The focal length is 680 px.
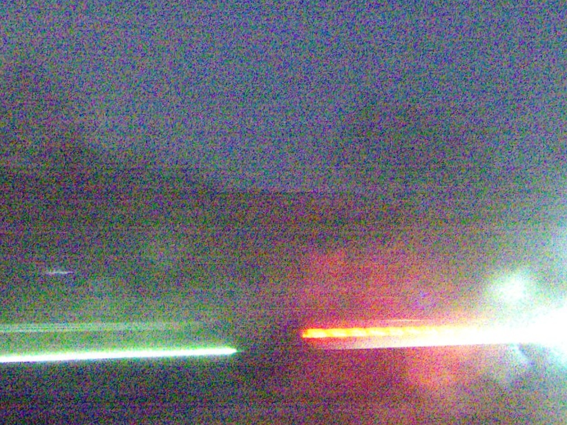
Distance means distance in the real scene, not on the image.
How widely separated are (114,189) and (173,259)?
5212 millimetres

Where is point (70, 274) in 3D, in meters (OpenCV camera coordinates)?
(-9.57, 2.72, 30.37)

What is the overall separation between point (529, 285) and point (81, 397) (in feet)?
148

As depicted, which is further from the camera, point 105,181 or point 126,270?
point 105,181

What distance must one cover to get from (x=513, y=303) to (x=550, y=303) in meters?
3.40

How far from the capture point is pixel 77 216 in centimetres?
3461

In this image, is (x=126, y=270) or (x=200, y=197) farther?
(x=200, y=197)

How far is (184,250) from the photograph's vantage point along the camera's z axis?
3516cm

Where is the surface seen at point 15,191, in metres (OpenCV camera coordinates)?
(-11.99, -0.88, 30.46)

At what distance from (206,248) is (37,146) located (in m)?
9.50

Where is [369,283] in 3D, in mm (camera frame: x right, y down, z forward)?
(4913, 3969, 38858)

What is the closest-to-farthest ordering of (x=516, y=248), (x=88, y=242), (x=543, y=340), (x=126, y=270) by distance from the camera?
(x=543, y=340) → (x=126, y=270) → (x=88, y=242) → (x=516, y=248)

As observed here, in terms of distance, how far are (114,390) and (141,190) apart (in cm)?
3281

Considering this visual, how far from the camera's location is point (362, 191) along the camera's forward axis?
49.5m

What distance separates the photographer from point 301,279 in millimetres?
36608

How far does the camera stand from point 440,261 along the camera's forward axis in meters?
43.7

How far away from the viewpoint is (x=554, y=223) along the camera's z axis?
180 ft

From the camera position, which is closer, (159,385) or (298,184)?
(159,385)

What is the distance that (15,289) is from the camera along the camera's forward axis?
28.2 m

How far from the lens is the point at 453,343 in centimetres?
626

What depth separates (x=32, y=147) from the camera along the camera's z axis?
31458mm

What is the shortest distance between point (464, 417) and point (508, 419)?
1.18ft

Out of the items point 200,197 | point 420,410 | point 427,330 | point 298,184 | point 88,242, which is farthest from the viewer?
point 298,184
